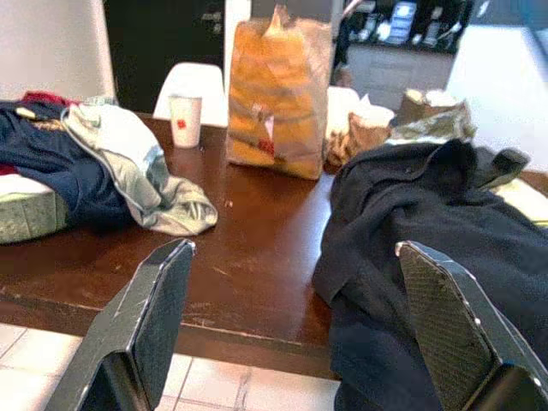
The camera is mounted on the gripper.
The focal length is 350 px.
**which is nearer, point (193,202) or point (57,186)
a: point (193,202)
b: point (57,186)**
b

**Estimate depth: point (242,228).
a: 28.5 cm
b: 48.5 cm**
b

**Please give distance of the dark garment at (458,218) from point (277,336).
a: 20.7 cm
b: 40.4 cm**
a

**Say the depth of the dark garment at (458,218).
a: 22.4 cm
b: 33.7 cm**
b

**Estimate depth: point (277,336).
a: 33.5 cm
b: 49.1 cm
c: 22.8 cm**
a

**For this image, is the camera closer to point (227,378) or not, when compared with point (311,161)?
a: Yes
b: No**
b

